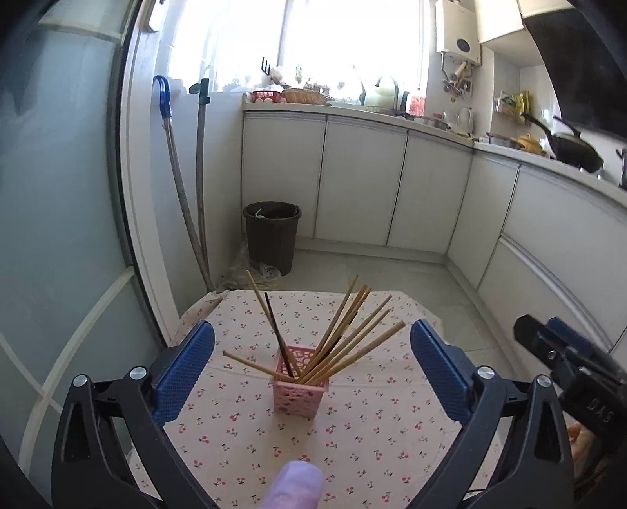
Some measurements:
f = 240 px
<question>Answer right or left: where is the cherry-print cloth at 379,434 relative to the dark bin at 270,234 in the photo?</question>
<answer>right</answer>
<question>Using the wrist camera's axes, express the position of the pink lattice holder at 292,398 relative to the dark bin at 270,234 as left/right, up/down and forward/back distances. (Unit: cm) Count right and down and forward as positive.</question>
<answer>14.8, 29.0, -68.8</answer>
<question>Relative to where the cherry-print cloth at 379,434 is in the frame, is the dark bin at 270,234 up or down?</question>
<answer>up</answer>
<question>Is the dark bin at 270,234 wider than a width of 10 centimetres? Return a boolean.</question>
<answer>true</answer>
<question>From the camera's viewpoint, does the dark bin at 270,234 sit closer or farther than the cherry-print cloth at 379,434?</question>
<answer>farther</answer>
